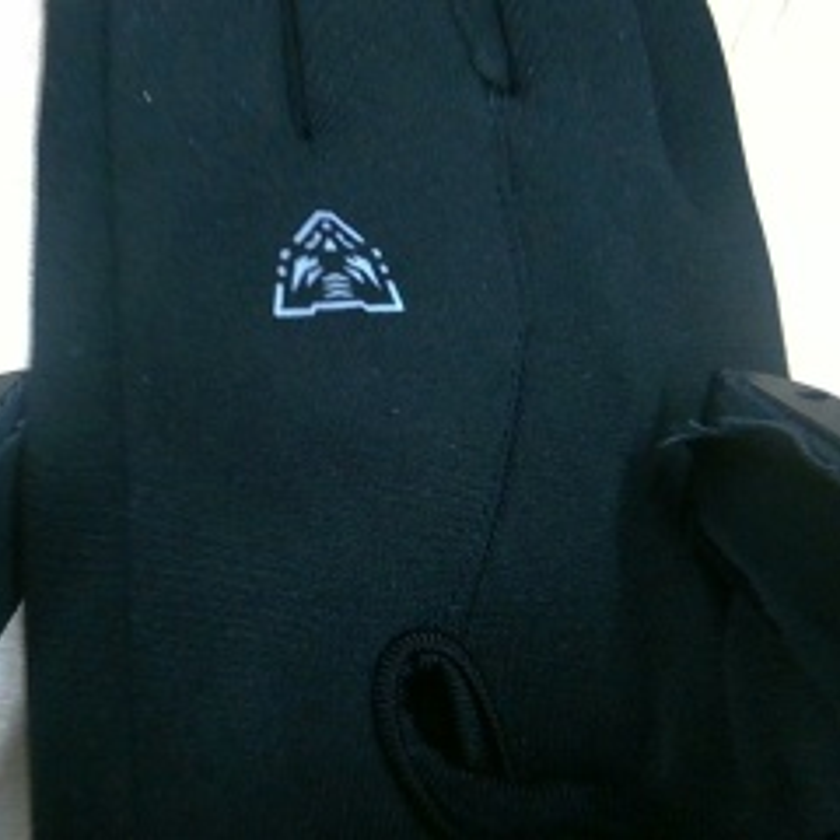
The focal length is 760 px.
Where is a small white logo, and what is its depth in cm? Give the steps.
Pixel: (334, 267)
Endpoints: (279, 265), (384, 261)
Size in pixels = √((384 − 279)² + (265 − 261)²) = 105 px
Physical size ≈ 1.4 cm
Distance = focal length × physical size ÷ size in pixels = 760 × 1.4 ÷ 105 = 10.1 cm
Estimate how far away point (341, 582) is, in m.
0.088
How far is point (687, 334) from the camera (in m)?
0.104
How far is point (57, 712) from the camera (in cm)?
8.1
